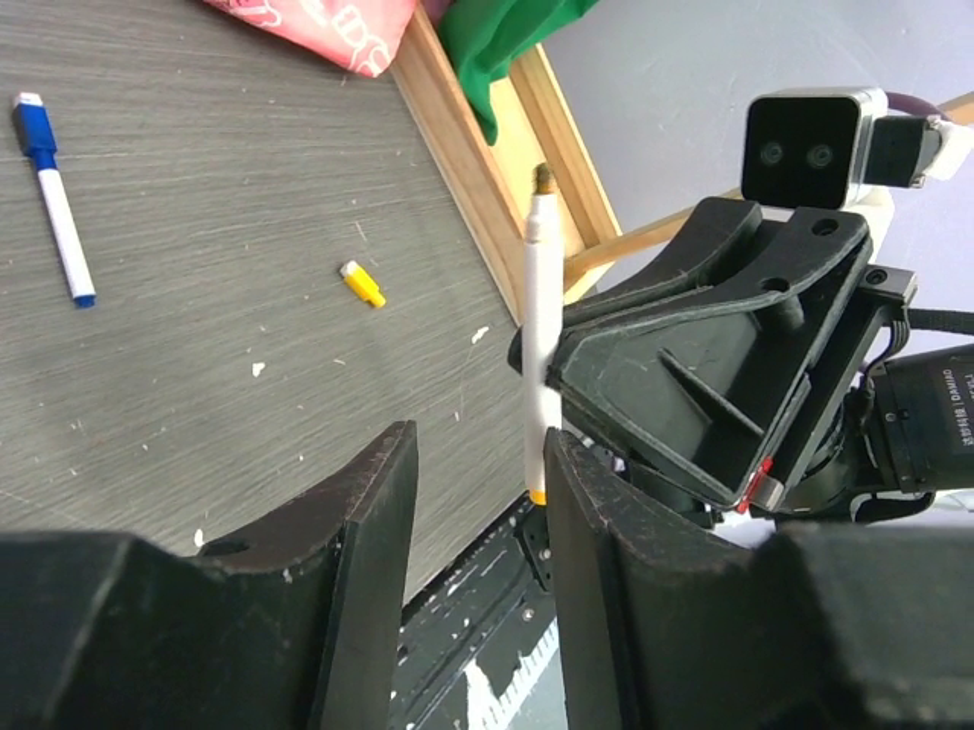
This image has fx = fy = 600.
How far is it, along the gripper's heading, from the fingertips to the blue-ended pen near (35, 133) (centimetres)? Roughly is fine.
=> 19 cm
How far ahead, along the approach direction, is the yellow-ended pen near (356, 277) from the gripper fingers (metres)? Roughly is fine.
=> 0.25 m
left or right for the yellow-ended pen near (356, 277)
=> Left
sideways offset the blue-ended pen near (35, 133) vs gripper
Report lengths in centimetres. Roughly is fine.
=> 22 cm to the left
